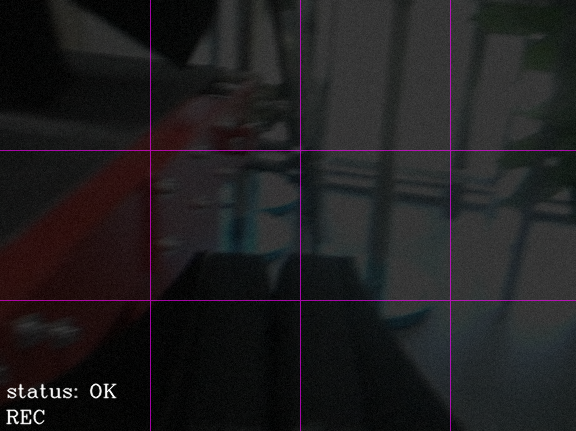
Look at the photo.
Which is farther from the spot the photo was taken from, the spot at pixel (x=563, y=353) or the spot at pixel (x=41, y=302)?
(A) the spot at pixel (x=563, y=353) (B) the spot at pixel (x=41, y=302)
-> (A)
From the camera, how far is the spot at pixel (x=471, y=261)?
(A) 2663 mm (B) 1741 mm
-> (B)
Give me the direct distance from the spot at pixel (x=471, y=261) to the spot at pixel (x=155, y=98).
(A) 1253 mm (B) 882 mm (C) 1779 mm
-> (A)
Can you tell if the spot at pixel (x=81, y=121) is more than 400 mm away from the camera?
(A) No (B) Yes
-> (B)
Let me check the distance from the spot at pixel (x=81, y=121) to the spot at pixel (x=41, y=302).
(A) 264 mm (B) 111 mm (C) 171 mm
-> (A)
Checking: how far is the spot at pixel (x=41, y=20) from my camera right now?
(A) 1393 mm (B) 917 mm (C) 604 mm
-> (C)
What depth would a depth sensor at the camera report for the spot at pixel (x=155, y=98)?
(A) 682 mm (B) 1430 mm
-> (A)
